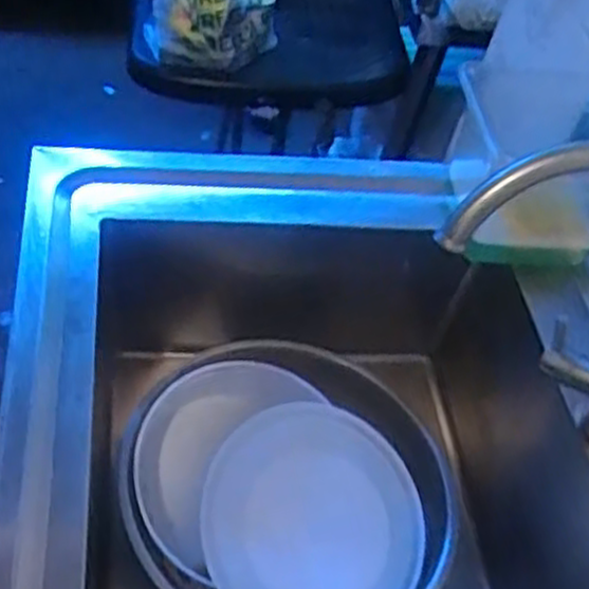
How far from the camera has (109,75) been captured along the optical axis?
207.5 cm

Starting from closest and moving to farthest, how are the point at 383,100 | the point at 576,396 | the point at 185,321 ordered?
the point at 576,396 < the point at 185,321 < the point at 383,100

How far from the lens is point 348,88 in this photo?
4.595 feet

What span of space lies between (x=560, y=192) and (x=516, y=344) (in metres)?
0.23

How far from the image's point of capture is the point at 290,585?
29.29 inches

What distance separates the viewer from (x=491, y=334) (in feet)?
3.21

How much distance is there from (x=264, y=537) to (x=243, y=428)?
9.8cm

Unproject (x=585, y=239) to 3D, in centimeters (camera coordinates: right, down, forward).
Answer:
(27.3, -5.3, 81.5)

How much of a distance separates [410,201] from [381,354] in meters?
0.20

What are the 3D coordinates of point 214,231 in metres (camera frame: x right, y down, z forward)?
(-0.080, -0.063, 0.815)

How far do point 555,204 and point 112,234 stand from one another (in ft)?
1.39

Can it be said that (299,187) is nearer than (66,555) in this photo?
No

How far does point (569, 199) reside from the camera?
789 millimetres

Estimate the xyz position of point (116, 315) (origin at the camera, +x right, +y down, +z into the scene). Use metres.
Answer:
(-0.195, 0.023, 0.889)

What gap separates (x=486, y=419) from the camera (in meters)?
0.98

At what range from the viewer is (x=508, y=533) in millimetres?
915

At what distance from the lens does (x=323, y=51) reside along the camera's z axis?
1360 mm

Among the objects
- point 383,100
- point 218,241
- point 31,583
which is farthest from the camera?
point 383,100

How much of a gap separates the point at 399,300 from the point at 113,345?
320 mm

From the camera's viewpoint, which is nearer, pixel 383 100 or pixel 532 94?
pixel 532 94

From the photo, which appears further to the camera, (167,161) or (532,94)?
(532,94)

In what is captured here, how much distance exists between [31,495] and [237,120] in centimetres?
138.0

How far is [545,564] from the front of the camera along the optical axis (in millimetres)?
849
